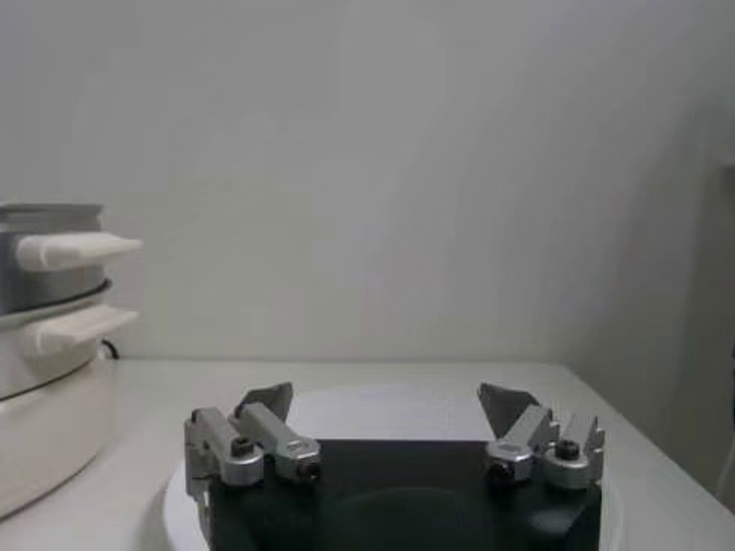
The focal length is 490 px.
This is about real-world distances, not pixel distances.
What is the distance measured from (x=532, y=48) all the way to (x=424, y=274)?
32.4 cm

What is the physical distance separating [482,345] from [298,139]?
380mm

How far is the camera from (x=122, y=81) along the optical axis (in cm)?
65.8

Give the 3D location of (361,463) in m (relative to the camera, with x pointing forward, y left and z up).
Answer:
(0.155, 0.002, -0.060)

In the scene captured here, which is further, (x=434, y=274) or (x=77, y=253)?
(x=434, y=274)

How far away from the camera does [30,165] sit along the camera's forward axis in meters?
0.678

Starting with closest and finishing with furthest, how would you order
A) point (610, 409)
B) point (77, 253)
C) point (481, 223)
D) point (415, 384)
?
point (77, 253) → point (610, 409) → point (415, 384) → point (481, 223)

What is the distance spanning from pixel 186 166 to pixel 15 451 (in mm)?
433

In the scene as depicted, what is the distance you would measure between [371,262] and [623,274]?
346 millimetres

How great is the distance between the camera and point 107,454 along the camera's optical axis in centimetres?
43.6

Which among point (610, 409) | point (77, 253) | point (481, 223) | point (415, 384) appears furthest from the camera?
point (481, 223)

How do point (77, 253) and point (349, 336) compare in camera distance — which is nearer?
point (77, 253)

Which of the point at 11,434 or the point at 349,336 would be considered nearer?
the point at 11,434

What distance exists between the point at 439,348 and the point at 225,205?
359 mm

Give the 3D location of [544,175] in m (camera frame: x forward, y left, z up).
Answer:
(0.655, -0.236, 0.133)

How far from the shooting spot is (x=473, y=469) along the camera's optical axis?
15.1 cm

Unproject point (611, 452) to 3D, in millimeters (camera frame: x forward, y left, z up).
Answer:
(431, -216, -157)

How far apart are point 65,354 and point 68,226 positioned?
0.315ft

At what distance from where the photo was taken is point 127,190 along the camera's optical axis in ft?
2.226

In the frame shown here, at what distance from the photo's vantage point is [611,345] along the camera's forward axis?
27.01 inches

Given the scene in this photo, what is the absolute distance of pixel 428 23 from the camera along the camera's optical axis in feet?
2.073

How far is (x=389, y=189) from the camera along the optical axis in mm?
665

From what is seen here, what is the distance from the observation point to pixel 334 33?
63.8 centimetres
